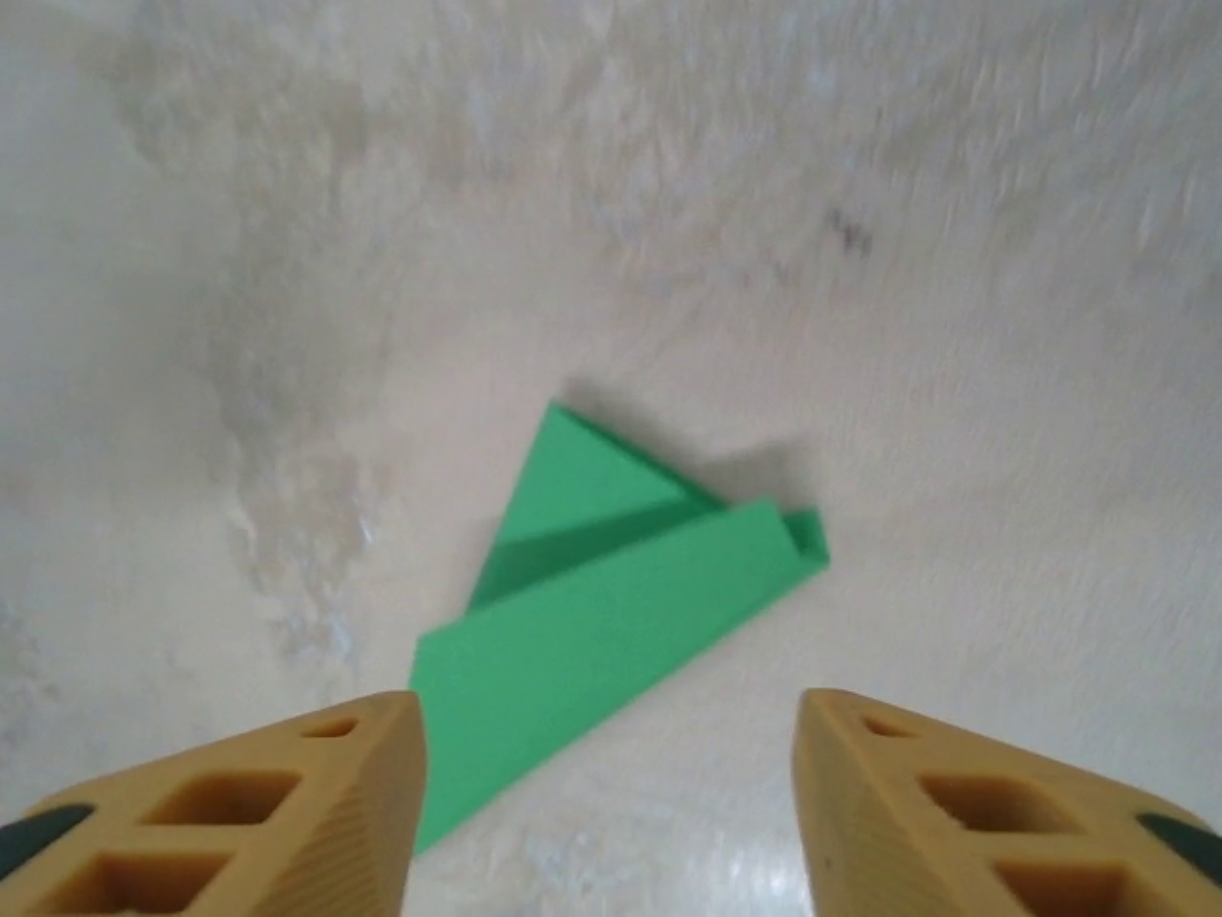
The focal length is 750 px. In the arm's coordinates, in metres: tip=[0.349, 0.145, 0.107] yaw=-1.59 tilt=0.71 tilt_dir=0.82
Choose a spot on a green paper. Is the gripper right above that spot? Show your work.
Green paper: at (527, 673)
Going straight down, the gripper lands at: (837, 595)
Error right in the picture: about -0.078 m
Error up in the picture: about -0.026 m
Picture right, in the arm's axes = (cos(yaw), sin(yaw)) = (cos(-1.59), sin(-1.59)) = (-0.019, -1.000)
Picture up, in the arm's axes = (-sin(yaw), cos(yaw)) = (1.000, -0.019)
Move = error right * picture right + error up * picture up = -0.078 * (-0.019, -1.000) + (-0.026) * (1.000, -0.019) = (-0.025, 0.078) m
Goal = tip + move = (0.349, 0.145) + (-0.025, 0.078) = (0.324, 0.223) m
Length of the move = sqrt((-0.025)^2 + 0.078^2) = 0.082 m
Lined up (within 0.02 m)? 0.082 >= 0.02, so no
